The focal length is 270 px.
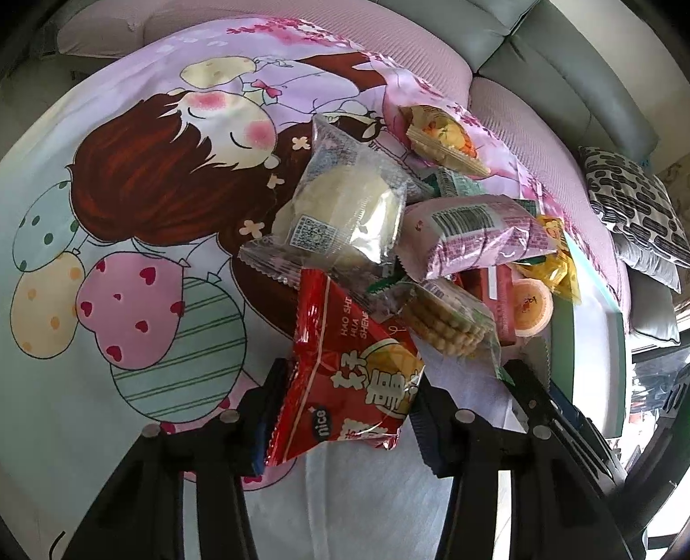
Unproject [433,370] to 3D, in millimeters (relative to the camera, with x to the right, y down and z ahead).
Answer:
(53, 54, 151)

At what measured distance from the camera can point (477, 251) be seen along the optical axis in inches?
4.99

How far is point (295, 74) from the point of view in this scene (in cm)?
18.7

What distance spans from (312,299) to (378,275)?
4.5 cm

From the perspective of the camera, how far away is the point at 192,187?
13.1 cm

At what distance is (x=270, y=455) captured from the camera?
0.079 m

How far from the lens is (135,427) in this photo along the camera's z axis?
0.083 m

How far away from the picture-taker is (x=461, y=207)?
0.132m

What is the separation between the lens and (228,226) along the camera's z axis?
13.3 centimetres

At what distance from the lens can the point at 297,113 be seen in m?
0.172

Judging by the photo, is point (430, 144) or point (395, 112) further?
point (395, 112)

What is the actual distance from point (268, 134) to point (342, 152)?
2.74 inches

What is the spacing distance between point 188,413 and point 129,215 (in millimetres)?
107

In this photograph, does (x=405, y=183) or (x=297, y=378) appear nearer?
(x=297, y=378)

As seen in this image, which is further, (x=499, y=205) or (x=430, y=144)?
(x=430, y=144)

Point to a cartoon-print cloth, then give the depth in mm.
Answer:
[124, 213], 109 mm

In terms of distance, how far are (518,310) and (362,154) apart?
163 millimetres

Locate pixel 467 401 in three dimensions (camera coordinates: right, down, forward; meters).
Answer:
(0.081, 0.079, 0.152)

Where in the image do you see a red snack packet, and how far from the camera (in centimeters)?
[345, 372], 9.0 centimeters
